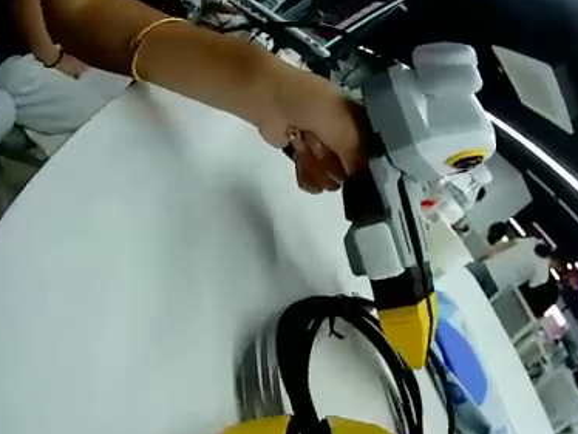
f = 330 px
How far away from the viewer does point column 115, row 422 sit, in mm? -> Somewhere near 80 mm.
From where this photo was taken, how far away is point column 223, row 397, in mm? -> I'd estimate 116 mm.
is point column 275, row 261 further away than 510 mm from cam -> no
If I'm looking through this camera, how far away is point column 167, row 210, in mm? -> The depth is 177 mm.
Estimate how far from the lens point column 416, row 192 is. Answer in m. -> 0.223 m from the camera.
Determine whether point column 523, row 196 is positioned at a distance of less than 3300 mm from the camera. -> no
